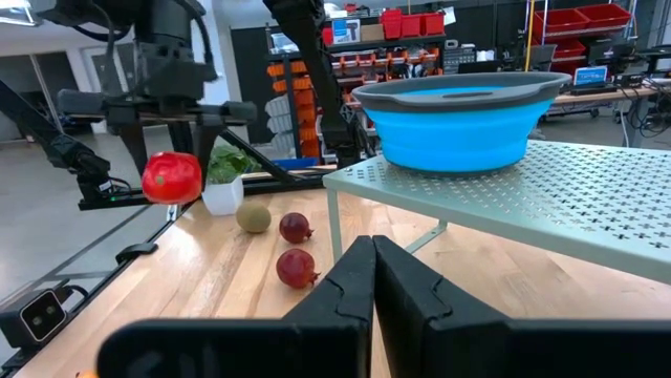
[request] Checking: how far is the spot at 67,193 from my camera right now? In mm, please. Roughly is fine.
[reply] 3716 mm
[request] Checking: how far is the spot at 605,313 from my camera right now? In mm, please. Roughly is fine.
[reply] 337 mm
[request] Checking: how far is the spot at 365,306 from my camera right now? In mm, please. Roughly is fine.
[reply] 63 mm
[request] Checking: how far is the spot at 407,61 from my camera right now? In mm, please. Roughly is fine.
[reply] 2225 mm
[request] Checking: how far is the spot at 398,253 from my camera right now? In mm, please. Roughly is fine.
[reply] 90 mm
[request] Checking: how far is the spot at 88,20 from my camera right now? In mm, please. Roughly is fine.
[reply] 305 mm
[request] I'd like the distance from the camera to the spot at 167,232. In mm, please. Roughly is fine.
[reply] 626 mm
